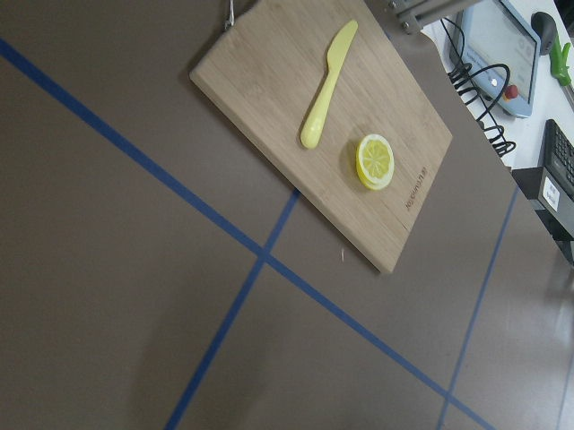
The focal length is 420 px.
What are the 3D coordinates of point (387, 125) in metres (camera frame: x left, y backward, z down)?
(-0.126, -0.526, -0.116)

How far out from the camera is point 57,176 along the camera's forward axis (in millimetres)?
321

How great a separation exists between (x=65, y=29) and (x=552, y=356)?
962 mm

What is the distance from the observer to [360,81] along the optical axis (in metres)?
0.497

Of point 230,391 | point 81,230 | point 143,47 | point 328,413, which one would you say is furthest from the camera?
point 328,413

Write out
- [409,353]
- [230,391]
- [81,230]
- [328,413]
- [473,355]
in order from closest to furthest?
[81,230]
[230,391]
[328,413]
[409,353]
[473,355]

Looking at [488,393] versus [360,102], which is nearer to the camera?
[360,102]

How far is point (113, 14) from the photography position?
0.347m

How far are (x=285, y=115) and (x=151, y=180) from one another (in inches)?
6.05

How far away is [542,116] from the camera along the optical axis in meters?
1.057

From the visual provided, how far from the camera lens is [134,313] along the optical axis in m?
0.352

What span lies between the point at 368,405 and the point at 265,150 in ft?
1.111

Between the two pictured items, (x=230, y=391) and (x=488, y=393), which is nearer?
(x=230, y=391)

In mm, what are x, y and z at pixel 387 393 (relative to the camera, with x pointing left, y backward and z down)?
(-128, -537, 227)

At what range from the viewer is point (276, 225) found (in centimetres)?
44.1

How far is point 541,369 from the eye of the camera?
31.39 inches

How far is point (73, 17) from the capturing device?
1.079 ft

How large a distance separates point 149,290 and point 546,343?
2.606 feet

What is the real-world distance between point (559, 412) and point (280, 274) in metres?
0.767

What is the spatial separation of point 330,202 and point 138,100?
222mm

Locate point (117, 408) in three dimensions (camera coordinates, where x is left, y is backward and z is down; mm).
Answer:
(139, -342, 157)

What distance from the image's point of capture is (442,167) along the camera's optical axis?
621 mm

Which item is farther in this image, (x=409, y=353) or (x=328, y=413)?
(x=409, y=353)
